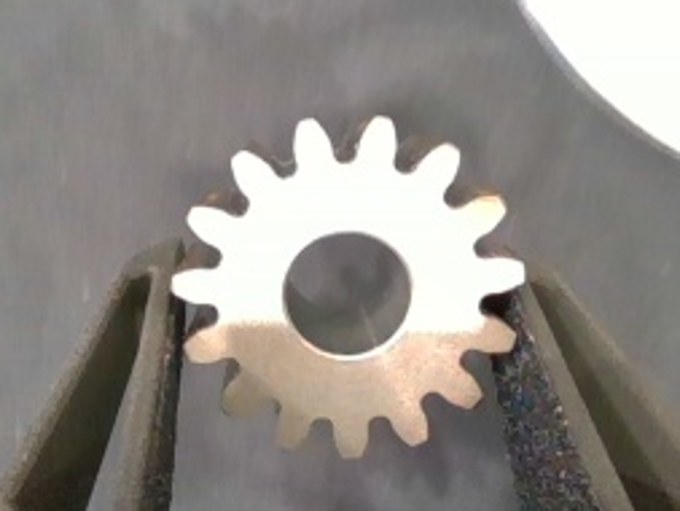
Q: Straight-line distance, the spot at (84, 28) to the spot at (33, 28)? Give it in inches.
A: around 0.4 in
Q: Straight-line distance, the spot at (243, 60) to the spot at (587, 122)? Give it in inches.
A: around 2.7 in
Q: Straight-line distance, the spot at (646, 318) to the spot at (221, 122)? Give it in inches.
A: around 3.8 in
